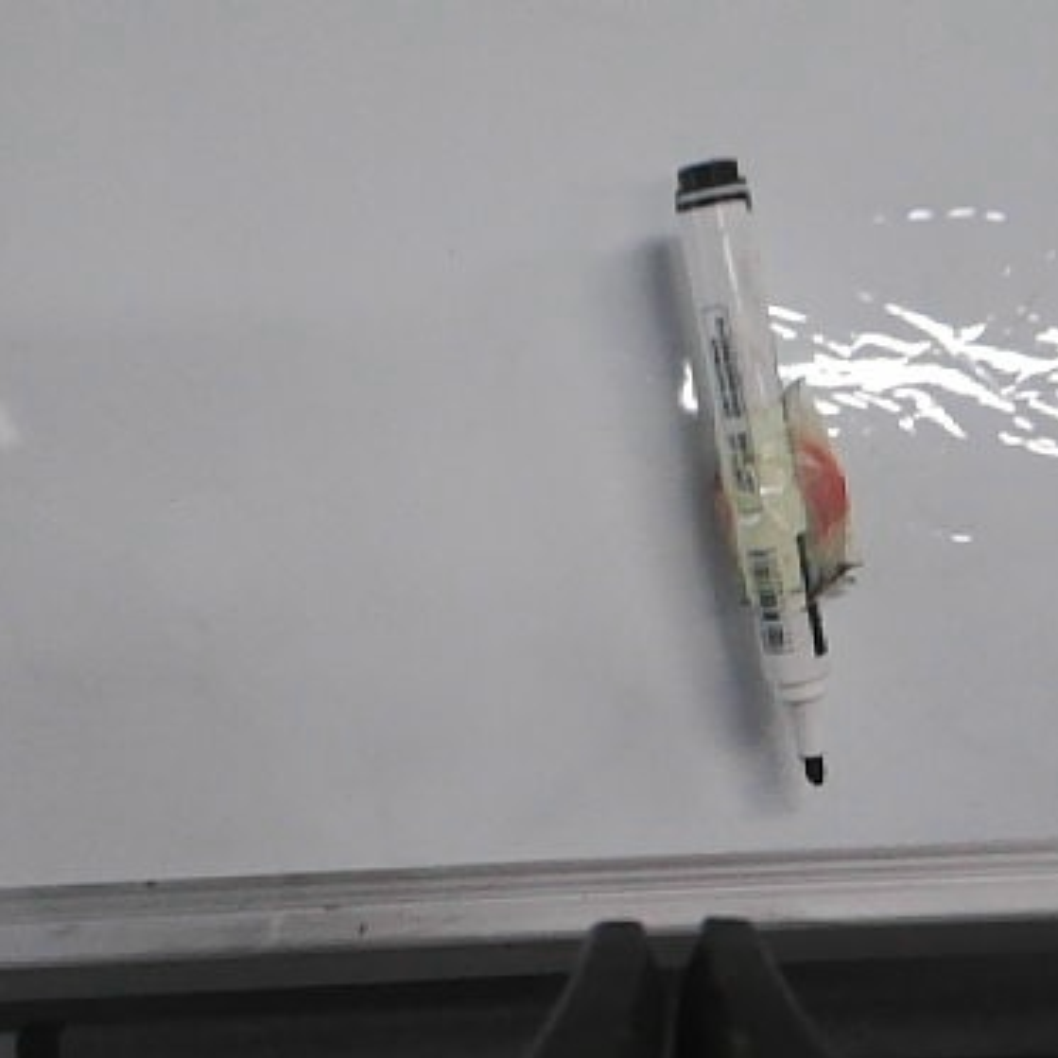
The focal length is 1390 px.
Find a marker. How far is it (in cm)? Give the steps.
Position in the image: (736, 347)
Endpoints: (701, 162), (810, 780)
Span in the image = sqrt((810 - 701)^2 + (780 - 162)^2) = 628 px
Actual span ≈ 13.4 cm
Distance from the camera = focal length * actual span / span in the image = 1390 * 13.4 / 628 = 29.7 cm
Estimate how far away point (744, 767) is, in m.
0.328
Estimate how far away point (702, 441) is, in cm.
31.5
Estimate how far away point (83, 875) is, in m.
0.321
